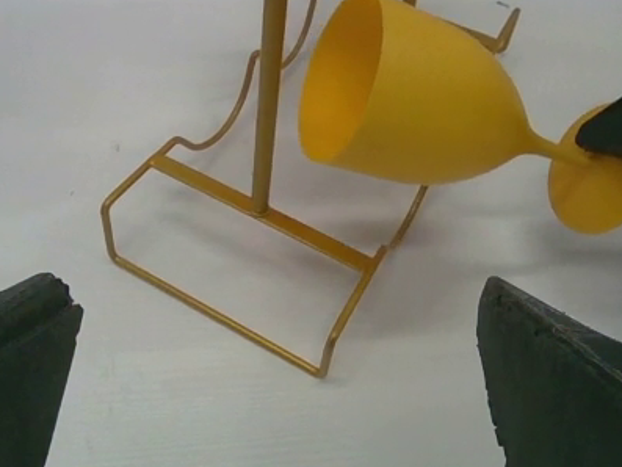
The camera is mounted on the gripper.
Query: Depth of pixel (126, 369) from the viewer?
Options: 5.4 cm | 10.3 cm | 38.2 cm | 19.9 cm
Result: 38.2 cm
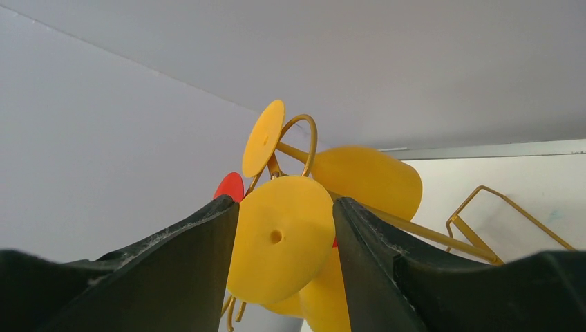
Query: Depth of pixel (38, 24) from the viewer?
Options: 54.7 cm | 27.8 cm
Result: 54.7 cm
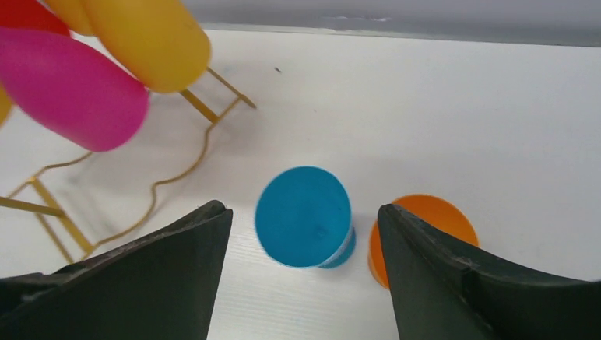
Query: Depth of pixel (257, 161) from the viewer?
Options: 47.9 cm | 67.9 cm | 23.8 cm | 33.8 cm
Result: 47.9 cm
